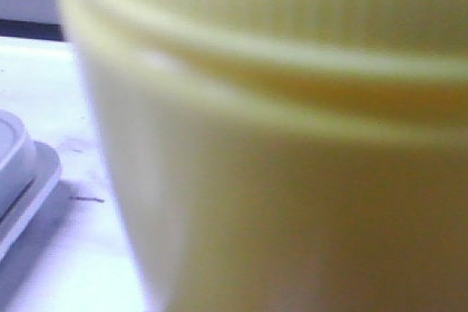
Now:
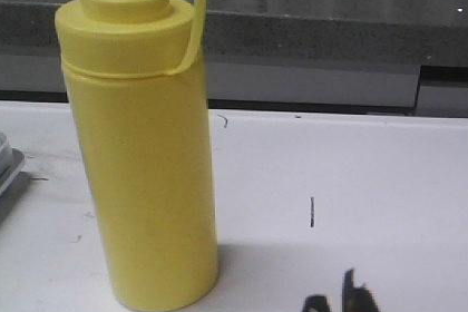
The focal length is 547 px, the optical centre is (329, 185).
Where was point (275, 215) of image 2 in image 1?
out of view
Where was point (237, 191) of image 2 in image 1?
hidden
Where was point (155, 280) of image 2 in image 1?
out of view
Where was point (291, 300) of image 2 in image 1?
out of view
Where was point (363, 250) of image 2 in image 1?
out of view
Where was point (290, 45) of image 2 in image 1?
out of view
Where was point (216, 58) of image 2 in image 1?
out of view
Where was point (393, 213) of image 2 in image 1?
out of view
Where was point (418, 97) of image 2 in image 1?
out of view
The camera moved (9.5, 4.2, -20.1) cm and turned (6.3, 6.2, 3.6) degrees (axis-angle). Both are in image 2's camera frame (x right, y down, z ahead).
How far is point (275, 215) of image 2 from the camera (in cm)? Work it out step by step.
Same point in image 1: out of view, so can't triangulate
Depth ≈ 39.6 cm
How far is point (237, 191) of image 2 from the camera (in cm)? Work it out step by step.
Same point in image 1: hidden, so can't triangulate
Depth ≈ 41.8 cm
